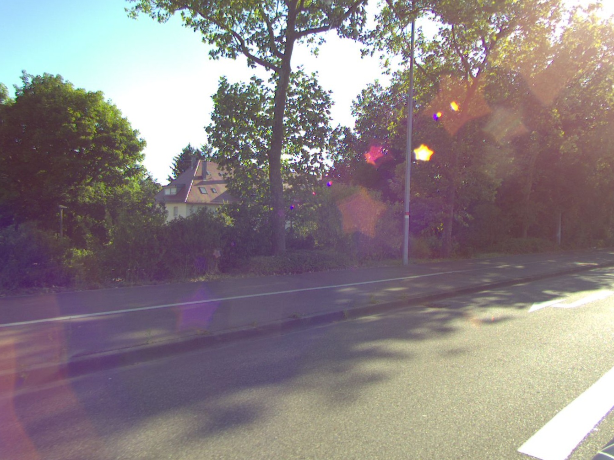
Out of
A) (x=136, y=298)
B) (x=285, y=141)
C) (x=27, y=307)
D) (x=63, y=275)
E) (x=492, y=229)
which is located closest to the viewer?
(x=27, y=307)

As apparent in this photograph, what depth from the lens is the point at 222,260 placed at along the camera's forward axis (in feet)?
41.8

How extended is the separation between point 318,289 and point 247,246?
3.51m

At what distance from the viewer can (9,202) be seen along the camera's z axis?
2557cm

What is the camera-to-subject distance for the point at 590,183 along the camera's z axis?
28.4 m

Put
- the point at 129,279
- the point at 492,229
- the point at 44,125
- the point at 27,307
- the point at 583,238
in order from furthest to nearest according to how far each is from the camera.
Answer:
the point at 583,238
the point at 44,125
the point at 492,229
the point at 129,279
the point at 27,307

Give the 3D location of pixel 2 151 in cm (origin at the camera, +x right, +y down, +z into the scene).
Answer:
(-1908, -475, 2634)

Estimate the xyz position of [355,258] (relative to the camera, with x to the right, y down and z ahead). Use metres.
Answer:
(1.50, 0.89, 15.05)

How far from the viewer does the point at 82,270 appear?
349 inches

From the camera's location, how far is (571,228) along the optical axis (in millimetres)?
31864

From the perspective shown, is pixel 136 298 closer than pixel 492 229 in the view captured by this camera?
Yes

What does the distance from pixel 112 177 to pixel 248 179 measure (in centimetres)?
2167

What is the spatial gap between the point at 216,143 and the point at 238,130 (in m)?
0.74

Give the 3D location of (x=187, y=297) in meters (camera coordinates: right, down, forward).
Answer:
(-2.06, 1.12, 7.62)

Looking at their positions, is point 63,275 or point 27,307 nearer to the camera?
point 27,307

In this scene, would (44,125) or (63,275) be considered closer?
(63,275)

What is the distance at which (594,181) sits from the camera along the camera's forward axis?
28526 millimetres

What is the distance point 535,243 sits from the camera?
26011 mm

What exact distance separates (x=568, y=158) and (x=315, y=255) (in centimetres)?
2332

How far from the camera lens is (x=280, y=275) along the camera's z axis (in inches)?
437

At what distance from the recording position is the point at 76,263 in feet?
30.1

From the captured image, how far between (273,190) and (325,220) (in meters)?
3.82

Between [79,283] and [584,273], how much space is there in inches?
609
